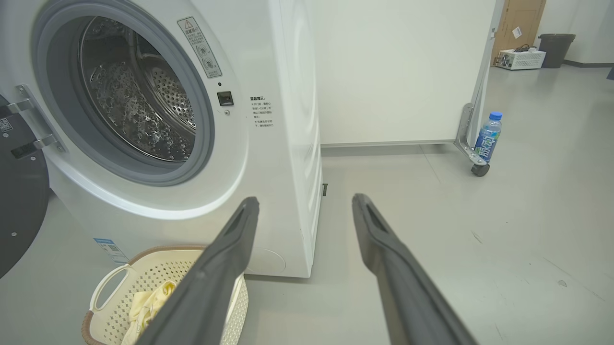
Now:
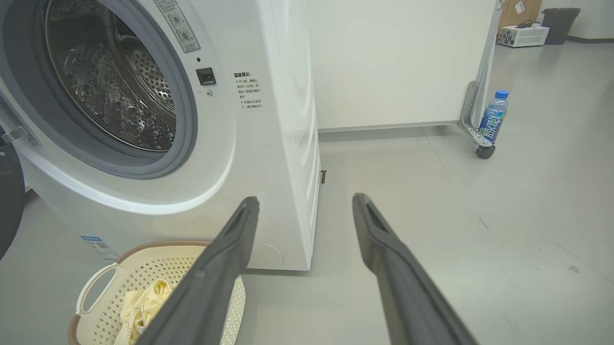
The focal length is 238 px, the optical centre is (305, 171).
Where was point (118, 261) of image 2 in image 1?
[129, 263]
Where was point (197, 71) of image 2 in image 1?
[218, 93]
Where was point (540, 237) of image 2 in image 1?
[531, 253]
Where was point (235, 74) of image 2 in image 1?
[251, 98]
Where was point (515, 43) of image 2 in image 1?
[513, 66]
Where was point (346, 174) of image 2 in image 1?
[346, 188]
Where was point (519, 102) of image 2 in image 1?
[515, 123]
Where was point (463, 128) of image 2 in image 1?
[459, 147]
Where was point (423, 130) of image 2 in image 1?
[422, 147]
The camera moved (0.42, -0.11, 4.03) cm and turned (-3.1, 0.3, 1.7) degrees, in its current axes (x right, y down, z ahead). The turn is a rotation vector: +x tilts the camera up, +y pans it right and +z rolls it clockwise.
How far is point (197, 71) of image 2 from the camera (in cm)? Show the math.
Same point in image 1: (218, 93)
Lens distortion: small
Corrected for the turn = (218, 93) rotated by (3.1, -0.3, -1.7) degrees = (212, 81)
Shift in x = 212 - 197 = 15 px
Pixels from centre = 212 - 305 = -93 px
Depth = (focal length * move right - pixels from centre * move ahead) / shift = (238 * 0.42 - (-93) * 4.03) / 15 = (99.96 - (-374.79)) / 15 = 474.75 / 15 = 31.6 cm
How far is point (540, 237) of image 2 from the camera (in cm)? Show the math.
Same point in image 1: (531, 253)
Lens distortion: too large to triangulate
Depth by eye ≈ 55.7 cm
